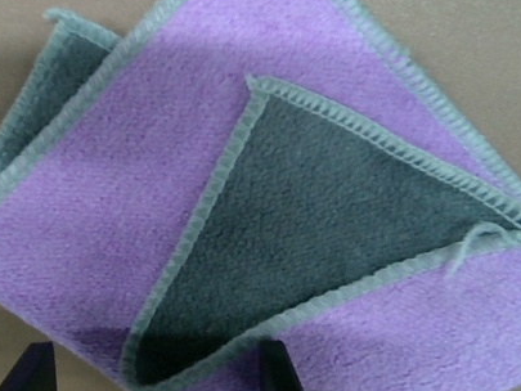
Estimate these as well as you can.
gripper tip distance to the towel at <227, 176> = 6.5 cm
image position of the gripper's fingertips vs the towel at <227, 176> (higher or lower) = lower
